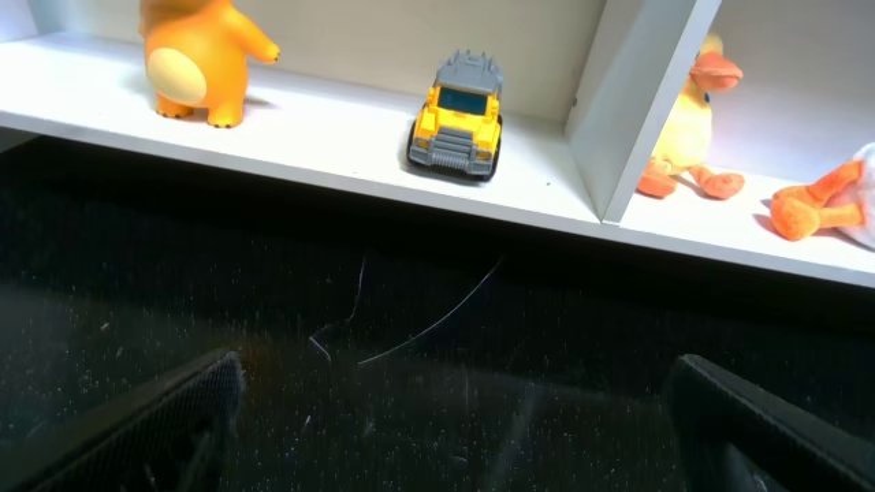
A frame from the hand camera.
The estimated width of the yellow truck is 5 cm.
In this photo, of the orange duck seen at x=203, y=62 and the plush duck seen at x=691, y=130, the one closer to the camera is the orange duck.
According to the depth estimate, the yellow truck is 28 cm from the camera.
